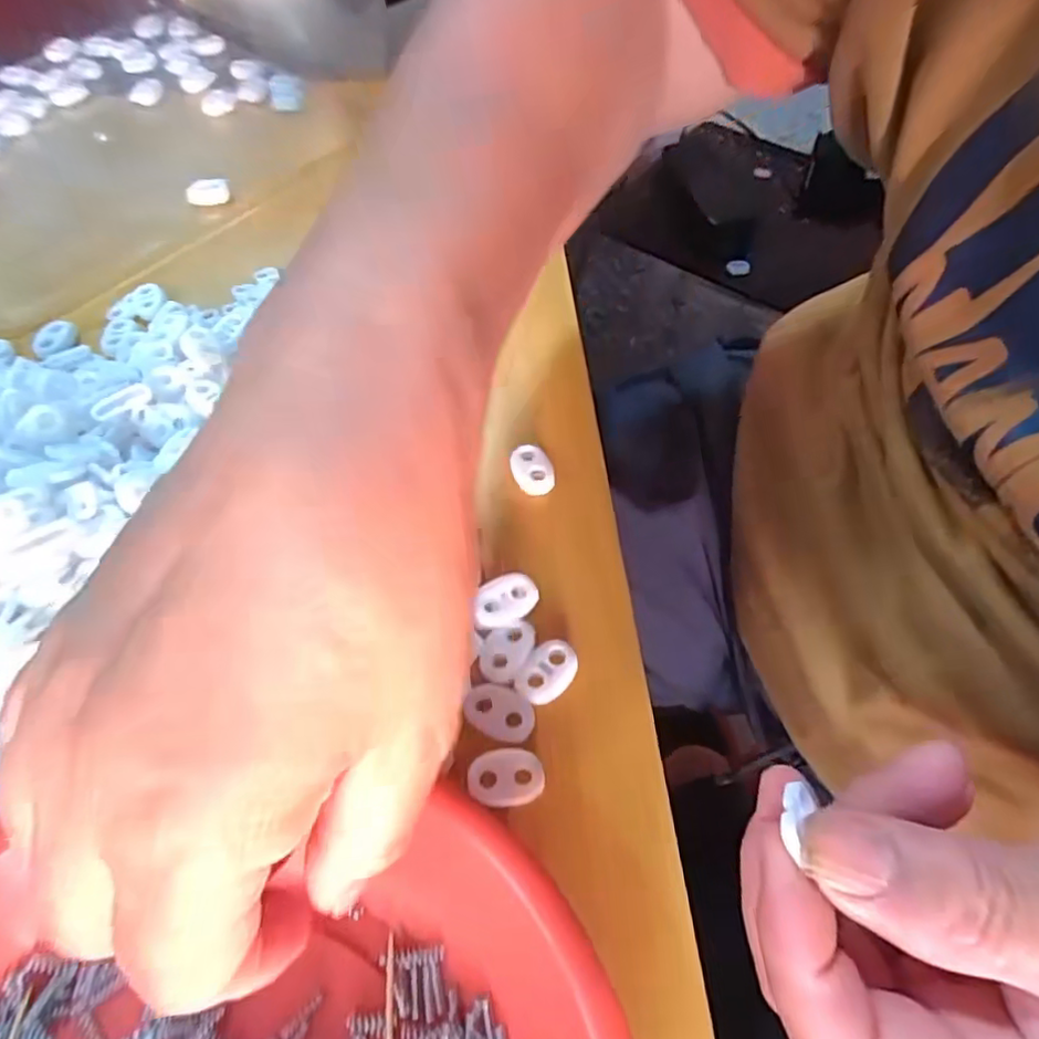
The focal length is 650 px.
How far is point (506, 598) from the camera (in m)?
0.213
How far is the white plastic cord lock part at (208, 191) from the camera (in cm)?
35.6
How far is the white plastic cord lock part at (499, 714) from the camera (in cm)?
20.2
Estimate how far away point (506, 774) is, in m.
0.189
